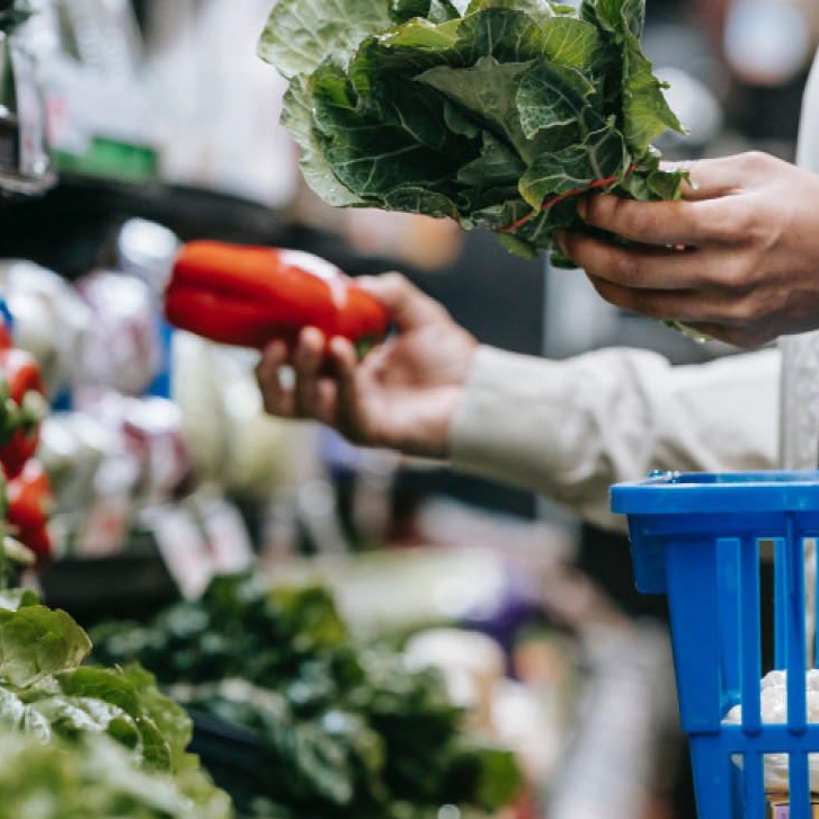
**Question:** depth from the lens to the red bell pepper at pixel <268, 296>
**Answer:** Depth: 143.3 cm.

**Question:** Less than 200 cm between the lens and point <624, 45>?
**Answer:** Yes

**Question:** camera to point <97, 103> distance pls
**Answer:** 155.8 cm, roughly.

